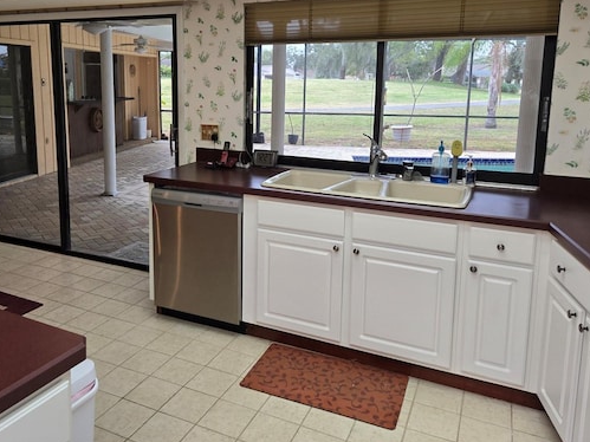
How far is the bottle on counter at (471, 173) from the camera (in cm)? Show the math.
Edge pixels: (471, 157), (470, 185)
Real size ~ 16.0 cm
Size in pixels = sqrt((471 - 470)**2 + (185 - 157)**2) = 28 px
Focal length ~ 490 px
Distance = focal length * real size / size in pixels = 490 * 16.0 / 28 = 280.0 cm
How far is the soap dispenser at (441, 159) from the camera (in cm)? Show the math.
Edge pixels: (441, 140), (439, 183)
Real size ~ 25.6 cm
Size in pixels = sqrt((441 - 439)**2 + (183 - 140)**2) = 43 px
Distance = focal length * real size / size in pixels = 490 * 25.6 / 43 = 291.7 cm
